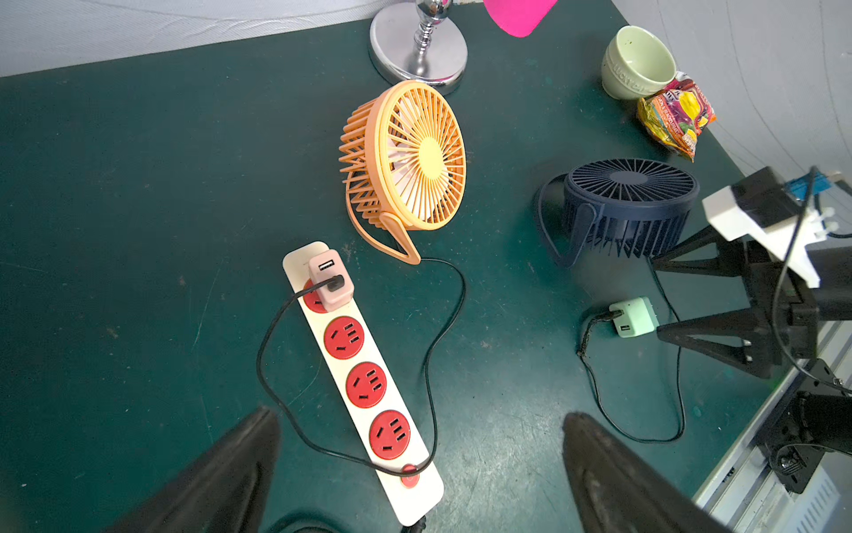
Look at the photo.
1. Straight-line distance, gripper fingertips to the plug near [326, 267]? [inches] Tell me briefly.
The plug near [326, 267] sits 6.8 inches from the gripper's fingertips.
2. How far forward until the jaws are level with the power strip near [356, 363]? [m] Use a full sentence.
The approach depth from the fingertips to the power strip near [356, 363] is about 0.139 meters.
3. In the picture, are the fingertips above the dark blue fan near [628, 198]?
No.
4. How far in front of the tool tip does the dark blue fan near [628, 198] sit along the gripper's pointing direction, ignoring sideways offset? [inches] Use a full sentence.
Looking down the gripper's axis, the fingertips are behind the dark blue fan near [628, 198] by 9.7 inches.
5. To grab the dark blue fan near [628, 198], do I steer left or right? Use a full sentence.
To line up with the dark blue fan near [628, 198], the gripper must shift right.
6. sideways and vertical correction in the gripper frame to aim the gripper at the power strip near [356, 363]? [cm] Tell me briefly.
Go 5.9 centimeters to the left and 11.4 centimeters down.
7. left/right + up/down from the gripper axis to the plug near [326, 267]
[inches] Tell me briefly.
It's 3.1 inches to the left and 1.1 inches down.
